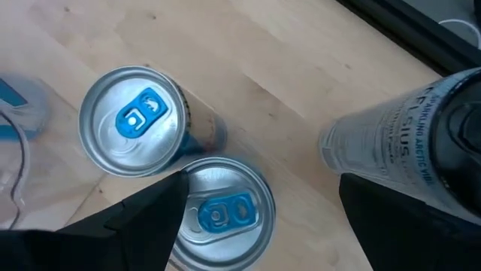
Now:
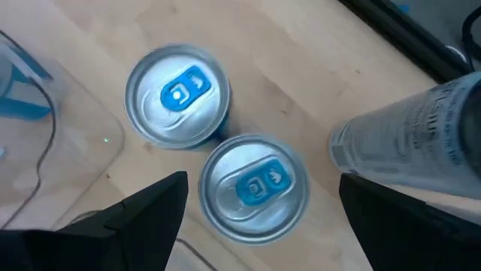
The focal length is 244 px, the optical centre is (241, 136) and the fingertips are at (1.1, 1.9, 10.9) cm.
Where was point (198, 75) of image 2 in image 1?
[153, 98]
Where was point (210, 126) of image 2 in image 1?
[169, 150]
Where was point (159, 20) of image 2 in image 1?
[139, 27]
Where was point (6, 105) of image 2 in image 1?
out of view
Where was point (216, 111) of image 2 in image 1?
[173, 135]
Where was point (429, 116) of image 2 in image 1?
[402, 127]
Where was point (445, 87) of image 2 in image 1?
[420, 93]
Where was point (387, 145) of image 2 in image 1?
[366, 155]
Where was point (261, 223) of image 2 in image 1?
[223, 251]
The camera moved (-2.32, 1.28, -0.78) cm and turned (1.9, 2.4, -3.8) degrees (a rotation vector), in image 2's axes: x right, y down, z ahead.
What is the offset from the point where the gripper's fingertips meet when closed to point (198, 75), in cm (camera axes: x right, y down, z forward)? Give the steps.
Same point in image 1: (153, 98)
Lens distortion: small
Corrected for the turn = (153, 98) rotated by (-1.9, -2.4, 3.8) degrees = (144, 100)
Shift in x = 144 − 198 = -54 px
Pixels from centre = 144 − 241 = -97 px
Depth = (focal length × move right − pixels from centre × move ahead) ÷ shift = (244 × (-2.32) − (-97) × (-0.78)) ÷ (-54) = (-566.08 − 75.66) ÷ (-54) = -641.74 ÷ (-54) = 11.9 cm
Right of the camera = (x − centre x) × depth ÷ focal length = (198 − 241) × 11.9 ÷ 244 = -2.1 cm
Down from the camera = (y − centre y) × depth ÷ focal length = (75 − 136) × 11.9 ÷ 244 = -3.0 cm
From the fingertips = (right, down, depth) − fingertips = (-2.1, -3.0, 11.9) − (1.1, 1.9, 10.9) = (-3.2, -4.9, 1.0) cm
Between the fingers? no
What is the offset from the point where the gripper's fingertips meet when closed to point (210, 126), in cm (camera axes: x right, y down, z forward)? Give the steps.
Same point in image 1: (169, 150)
Lens distortion: small
Corrected for the turn = (169, 150) rotated by (-1.9, -2.4, 3.8) degrees = (157, 153)
Shift in x = 157 − 210 = -53 px
Pixels from centre = 157 − 241 = -84 px
Depth = (focal length × move right − pixels from centre × move ahead) ÷ shift = (244 × (-2.32) − (-84) × (-0.78)) ÷ (-53) = (-566.08 − 65.52) ÷ (-53) = -631.6 ÷ (-53) = 11.9 cm
Right of the camera = (x − centre x) × depth ÷ focal length = (210 − 241) × 11.9 ÷ 244 = -1.5 cm
Down from the camera = (y − centre y) × depth ÷ focal length = (126 − 136) × 11.9 ÷ 244 = -0.5 cm
From the fingertips = (right, down, depth) − fingertips = (-1.5, -0.5, 11.9) − (1.1, 1.9, 10.9) = (-2.6, -2.4, 1.0) cm
Between the fingers? no
